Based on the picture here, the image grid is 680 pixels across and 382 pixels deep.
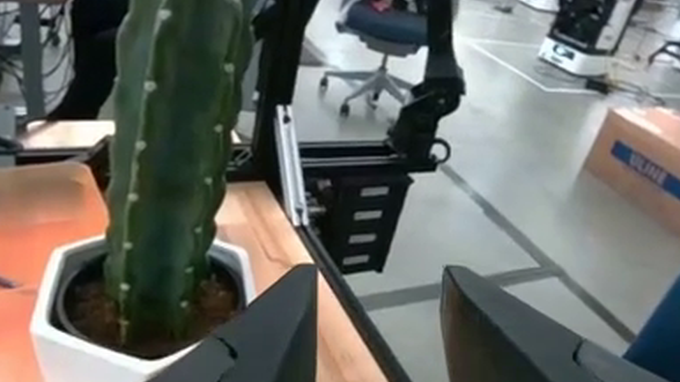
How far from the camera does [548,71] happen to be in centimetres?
515.4

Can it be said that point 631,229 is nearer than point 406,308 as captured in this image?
No

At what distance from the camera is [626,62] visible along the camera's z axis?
5606 millimetres

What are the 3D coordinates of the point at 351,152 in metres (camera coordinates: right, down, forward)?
(0.018, -0.058, 0.868)

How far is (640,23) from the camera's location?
569.6 centimetres

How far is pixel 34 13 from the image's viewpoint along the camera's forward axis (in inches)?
57.42

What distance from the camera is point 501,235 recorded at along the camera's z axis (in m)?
2.568

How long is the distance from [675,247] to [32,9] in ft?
9.478

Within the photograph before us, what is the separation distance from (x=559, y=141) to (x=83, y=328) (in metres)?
3.761

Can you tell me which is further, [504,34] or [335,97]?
[504,34]

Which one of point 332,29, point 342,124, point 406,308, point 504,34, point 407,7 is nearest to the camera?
point 406,308

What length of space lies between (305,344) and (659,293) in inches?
107.56

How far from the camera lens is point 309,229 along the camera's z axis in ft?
2.286

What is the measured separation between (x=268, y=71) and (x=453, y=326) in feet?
2.048

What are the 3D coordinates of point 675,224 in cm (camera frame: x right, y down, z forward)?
(171.7, 17.2, 290.6)

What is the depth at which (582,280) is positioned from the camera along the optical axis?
2.388 m

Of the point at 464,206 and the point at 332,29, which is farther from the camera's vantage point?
the point at 332,29

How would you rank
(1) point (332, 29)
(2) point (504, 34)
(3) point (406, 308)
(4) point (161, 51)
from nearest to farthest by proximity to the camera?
(4) point (161, 51), (3) point (406, 308), (1) point (332, 29), (2) point (504, 34)

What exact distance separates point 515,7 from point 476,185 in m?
4.292

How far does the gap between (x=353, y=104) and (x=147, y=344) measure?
3.181 meters

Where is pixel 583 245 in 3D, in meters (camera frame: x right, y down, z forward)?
(1.131, 0.254, 2.640)

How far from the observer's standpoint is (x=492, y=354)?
0.263 feet

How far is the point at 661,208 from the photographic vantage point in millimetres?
2968
